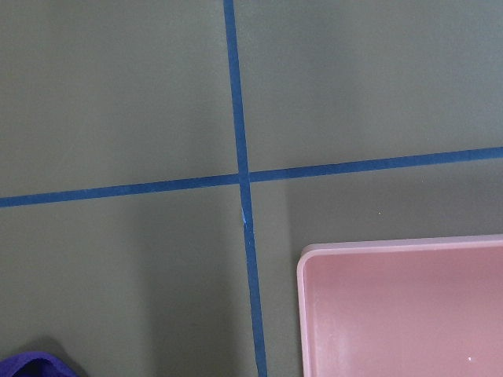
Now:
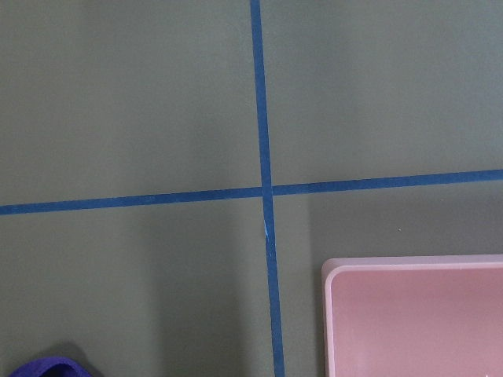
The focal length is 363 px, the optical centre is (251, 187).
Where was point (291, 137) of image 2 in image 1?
[267, 121]
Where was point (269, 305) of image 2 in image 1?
[249, 293]
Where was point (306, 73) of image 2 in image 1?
[281, 55]
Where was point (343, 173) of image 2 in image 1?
[321, 157]
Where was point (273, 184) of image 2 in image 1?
[249, 170]
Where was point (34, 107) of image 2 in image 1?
[4, 99]
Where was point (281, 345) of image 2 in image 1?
[262, 334]
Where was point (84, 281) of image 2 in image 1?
[61, 274]
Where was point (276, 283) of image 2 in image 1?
[255, 271]
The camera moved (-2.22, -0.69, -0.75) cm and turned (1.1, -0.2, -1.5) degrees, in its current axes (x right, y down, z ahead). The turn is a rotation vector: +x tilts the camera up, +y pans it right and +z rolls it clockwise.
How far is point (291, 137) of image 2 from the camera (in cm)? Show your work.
Match in image 1: (267, 121)
Lens distortion: small
With the camera's turn undone = (267, 121) rotated by (-1.1, 0.2, 1.5) degrees = (270, 129)
Shift in x = 270 - 291 = -21 px
Pixels from centre = 270 - 251 = 19 px
Depth = (focal length * move right - pixels from centre * move ahead) / shift = (363 * (-2.22) - 19 * (-0.75)) / (-21) = (-805.86 - (-14.25)) / (-21) = -791.61 / (-21) = 37.7 cm
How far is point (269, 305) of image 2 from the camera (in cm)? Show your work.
Match in image 1: (249, 293)
Lens distortion: small
With the camera's turn undone = (249, 293) rotated by (-1.1, 0.2, 1.5) degrees = (247, 301)
Shift in x = 247 - 269 = -22 px
Pixels from centre = 247 - 251 = -4 px
Depth = (focal length * move right - pixels from centre * move ahead) / shift = (363 * (-2.22) - (-4) * (-0.75)) / (-22) = (-805.86 - 3) / (-22) = -808.86 / (-22) = 36.8 cm
